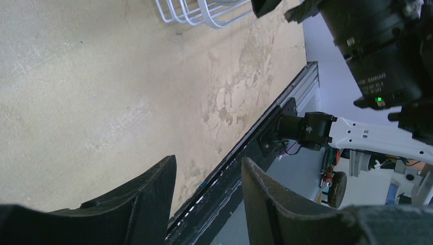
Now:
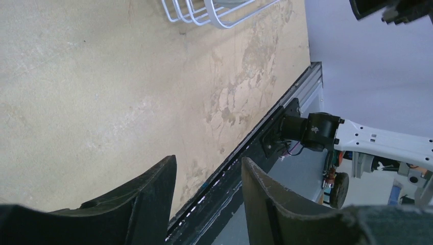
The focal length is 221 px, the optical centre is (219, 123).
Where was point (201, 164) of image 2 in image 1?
[199, 164]
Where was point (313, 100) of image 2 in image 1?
[310, 99]
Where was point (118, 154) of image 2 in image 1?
[116, 155]
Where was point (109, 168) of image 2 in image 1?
[106, 168]
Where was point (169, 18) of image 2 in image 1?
[163, 18]
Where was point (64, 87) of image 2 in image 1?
[61, 87]
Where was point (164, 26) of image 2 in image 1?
[160, 26]
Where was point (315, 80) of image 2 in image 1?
[312, 79]
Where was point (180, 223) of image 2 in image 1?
[179, 223]
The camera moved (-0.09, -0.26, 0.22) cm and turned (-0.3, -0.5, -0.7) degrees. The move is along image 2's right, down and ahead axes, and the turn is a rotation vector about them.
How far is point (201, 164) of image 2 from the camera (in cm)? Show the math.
Same point in image 1: (199, 164)
Lens distortion: small
Without the rotation = (199, 164) rotated by (0.3, 0.5, 0.7) degrees = (200, 163)
Parallax in x = 200 − 201 = -1 px, too small to triangulate
Depth by eye ≈ 41.2 cm
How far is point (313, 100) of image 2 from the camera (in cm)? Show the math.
Same point in image 1: (310, 99)
Lens distortion: small
Without the rotation = (310, 99) rotated by (0.3, 0.5, 0.7) degrees = (313, 99)
Parallax in y = 99 − 100 = -1 px, too small to triangulate
Depth by eye ≈ 74.7 cm
